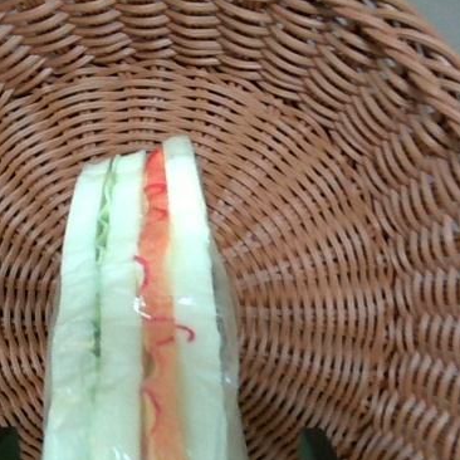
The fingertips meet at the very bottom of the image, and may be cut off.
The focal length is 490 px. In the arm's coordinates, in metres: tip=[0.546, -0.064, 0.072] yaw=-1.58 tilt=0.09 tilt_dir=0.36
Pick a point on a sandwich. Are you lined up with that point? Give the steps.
Sandwich: at (142, 388)
Where the gripper would land: (163, 437)
Offset right in the image ≈ -0.001 m
Offset up in the image ≈ 0.028 m
Image right, in the arm's axes = (cos(yaw), sin(yaw)) = (cos(-1.58), sin(-1.58)) = (-0.009, -1.000)
Image up, in the arm's axes = (-sin(yaw), cos(yaw)) = (1.000, -0.009)
Move = offset right × image right + offset up × image up = -0.001 × (-0.009, -1.000) + 0.028 × (1.000, -0.009) = (0.028, 0.001) m
Goal = tip + move = (0.546, -0.064) + (0.028, 0.001) = (0.574, -0.063) m
Distance to move = √(0.028² + 0.001²) = 0.028 m
Lined up (within 0.02 m)? 0.028 ≥ 0.02, so no
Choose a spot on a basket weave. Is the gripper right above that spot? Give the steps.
Basket weave: at (385, 288)
Where the gripper would land: (163, 437)
Offset right in the image ≈ 0.093 m
Offset up in the image ≈ 0.044 m
Image right, in the arm's axes = (cos(yaw), sin(yaw)) = (cos(-1.58), sin(-1.58)) = (-0.009, -1.000)
Image up, in the arm's axes = (-sin(yaw), cos(yaw)) = (1.000, -0.009)
Move = offset right × image right + offset up × image up = 0.093 × (-0.009, -1.000) + 0.044 × (1.000, -0.009) = (0.043, -0.093) m
Goal = tip + move = (0.546, -0.064) + (0.043, -0.093) = (0.589, -0.157) m
Distance to move = √(0.043² + (-0.093)²) = 0.102 m
Lined up (within 0.02 m)? 0.102 ≥ 0.02, so no
